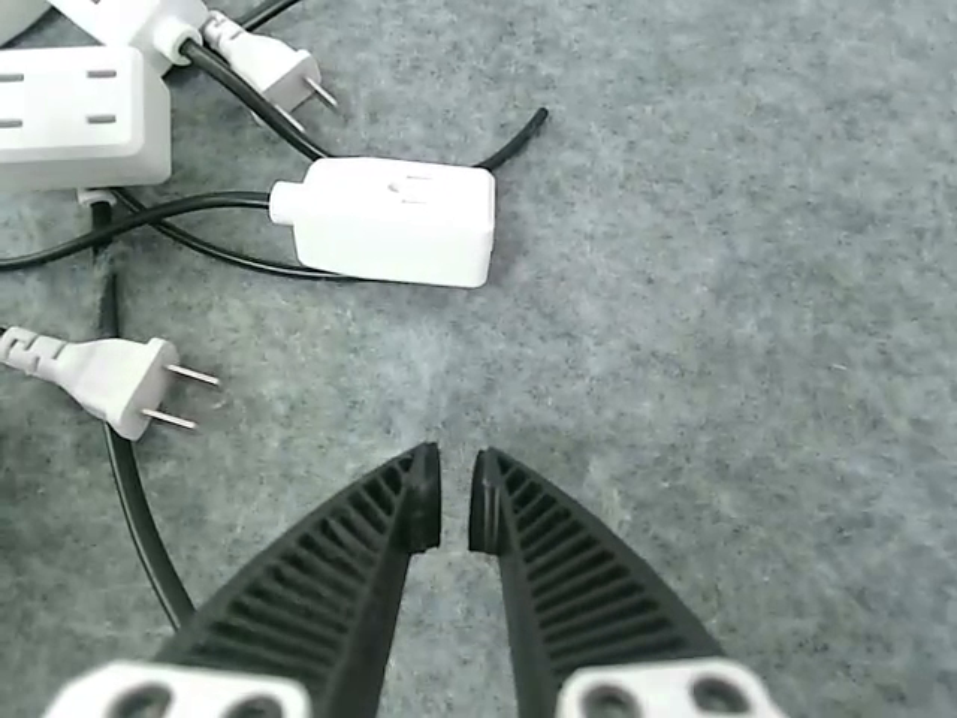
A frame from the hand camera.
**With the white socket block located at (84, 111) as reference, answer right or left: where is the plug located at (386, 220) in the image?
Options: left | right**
right

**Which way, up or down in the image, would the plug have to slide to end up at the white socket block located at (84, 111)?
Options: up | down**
up

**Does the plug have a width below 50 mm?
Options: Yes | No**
Yes

